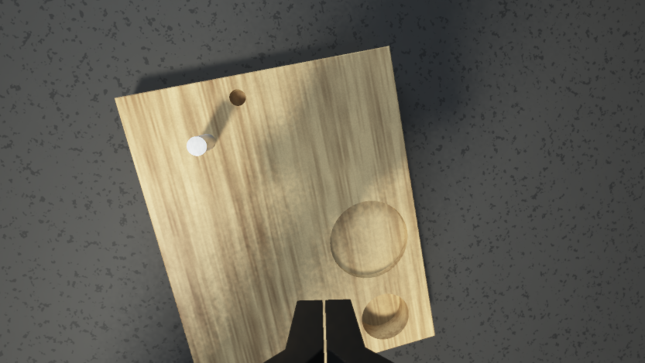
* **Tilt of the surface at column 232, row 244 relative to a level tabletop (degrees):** 0
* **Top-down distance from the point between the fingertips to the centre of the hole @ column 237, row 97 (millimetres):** 95
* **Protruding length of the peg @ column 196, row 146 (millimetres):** 33
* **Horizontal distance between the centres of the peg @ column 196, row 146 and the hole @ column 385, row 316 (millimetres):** 145
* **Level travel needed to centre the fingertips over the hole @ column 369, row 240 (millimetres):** 40
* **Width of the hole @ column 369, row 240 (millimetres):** 46
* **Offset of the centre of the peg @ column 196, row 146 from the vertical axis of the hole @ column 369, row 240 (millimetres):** 105
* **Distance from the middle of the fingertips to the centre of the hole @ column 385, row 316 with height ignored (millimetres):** 63
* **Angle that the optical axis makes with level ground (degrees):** 76
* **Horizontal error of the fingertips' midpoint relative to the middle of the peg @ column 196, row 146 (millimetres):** 83
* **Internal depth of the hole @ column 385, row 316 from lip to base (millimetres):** 15
